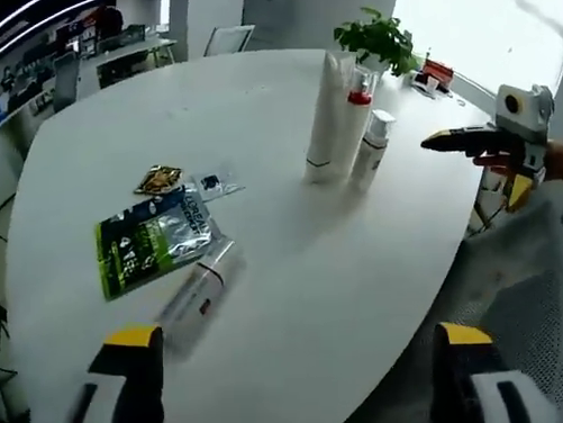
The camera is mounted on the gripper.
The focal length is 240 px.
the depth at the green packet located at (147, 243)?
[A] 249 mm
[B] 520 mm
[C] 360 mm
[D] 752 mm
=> A
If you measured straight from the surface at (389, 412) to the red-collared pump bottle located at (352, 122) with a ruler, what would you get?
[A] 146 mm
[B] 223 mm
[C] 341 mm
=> C
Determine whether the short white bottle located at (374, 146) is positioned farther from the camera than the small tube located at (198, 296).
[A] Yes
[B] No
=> A
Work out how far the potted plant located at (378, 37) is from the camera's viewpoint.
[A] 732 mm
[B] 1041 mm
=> A
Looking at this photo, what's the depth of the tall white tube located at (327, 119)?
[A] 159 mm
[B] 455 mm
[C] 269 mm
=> C
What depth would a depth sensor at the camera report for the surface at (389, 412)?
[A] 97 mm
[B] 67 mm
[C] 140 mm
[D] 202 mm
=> C
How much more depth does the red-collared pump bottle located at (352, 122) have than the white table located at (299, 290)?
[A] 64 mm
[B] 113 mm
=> A
